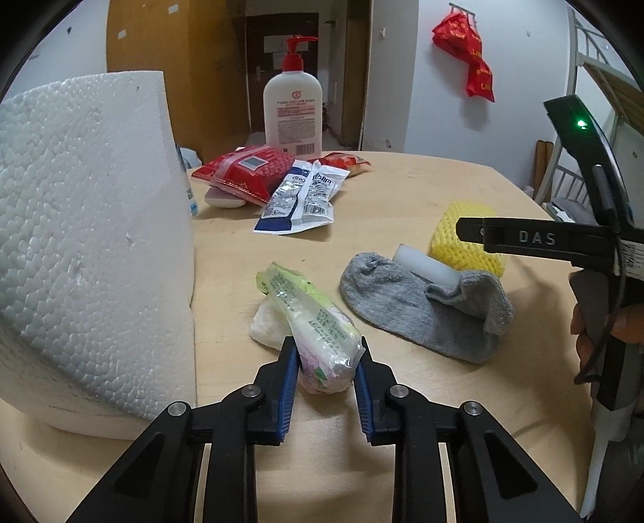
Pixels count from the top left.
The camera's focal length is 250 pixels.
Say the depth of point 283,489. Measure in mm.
About 89 mm

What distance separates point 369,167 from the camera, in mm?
About 345 mm

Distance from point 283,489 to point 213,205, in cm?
About 26.6 cm

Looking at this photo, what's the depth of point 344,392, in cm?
About 12.7 cm

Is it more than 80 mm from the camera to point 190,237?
Yes

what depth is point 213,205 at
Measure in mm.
About 249 mm

